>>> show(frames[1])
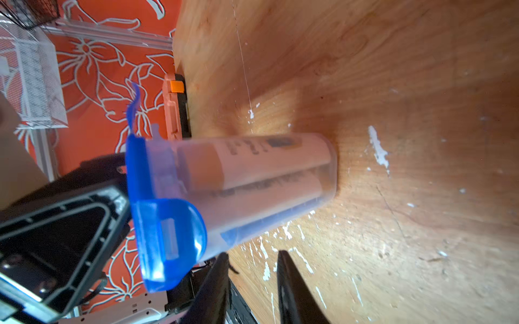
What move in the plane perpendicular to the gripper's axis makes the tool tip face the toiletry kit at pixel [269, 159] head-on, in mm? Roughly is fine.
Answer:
Right by 9 mm, up by 32 mm
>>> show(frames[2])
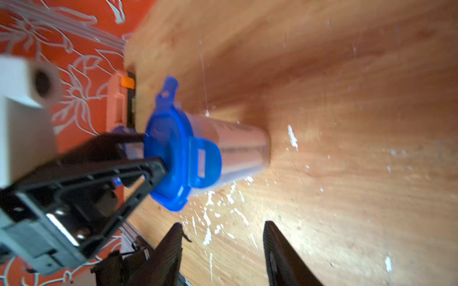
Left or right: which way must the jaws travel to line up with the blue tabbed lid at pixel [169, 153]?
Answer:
Left
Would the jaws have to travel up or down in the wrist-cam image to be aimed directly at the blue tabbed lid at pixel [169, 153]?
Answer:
Up
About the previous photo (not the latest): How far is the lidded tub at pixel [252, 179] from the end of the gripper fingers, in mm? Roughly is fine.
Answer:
Approx. 42 mm
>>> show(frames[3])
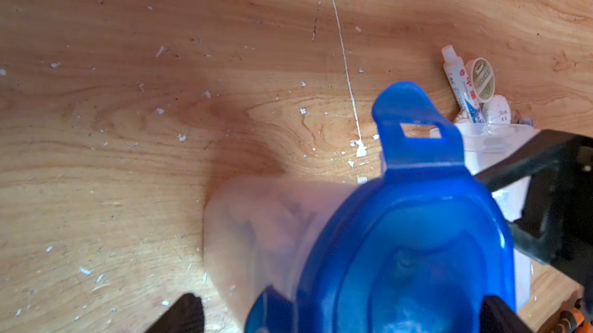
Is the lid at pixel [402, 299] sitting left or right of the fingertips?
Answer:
Right
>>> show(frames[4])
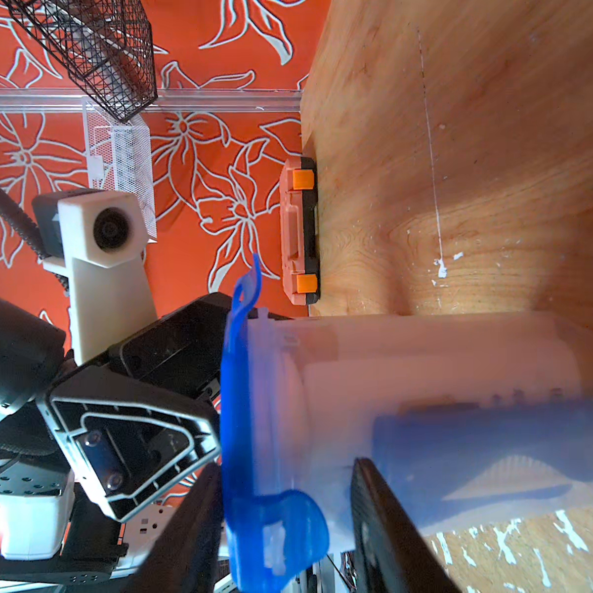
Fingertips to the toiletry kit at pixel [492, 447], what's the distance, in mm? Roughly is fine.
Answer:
Approx. 64 mm
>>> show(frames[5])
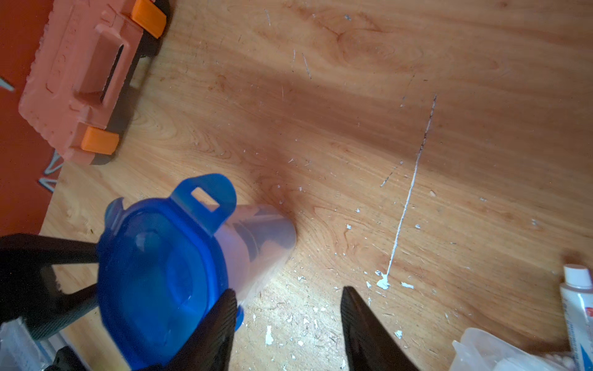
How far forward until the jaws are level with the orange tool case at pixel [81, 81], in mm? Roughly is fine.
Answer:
Approx. 260 mm
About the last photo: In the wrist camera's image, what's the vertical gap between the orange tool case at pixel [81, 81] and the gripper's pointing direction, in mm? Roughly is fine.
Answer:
Up by 75 mm
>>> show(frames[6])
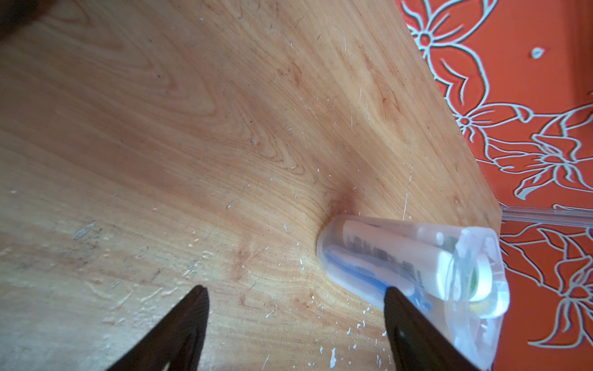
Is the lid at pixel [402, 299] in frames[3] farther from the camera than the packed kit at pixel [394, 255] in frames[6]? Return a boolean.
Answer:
False
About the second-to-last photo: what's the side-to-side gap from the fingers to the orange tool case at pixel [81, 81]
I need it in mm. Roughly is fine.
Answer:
Left by 302 mm
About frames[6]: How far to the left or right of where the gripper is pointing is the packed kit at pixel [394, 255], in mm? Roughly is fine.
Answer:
Right by 76 mm
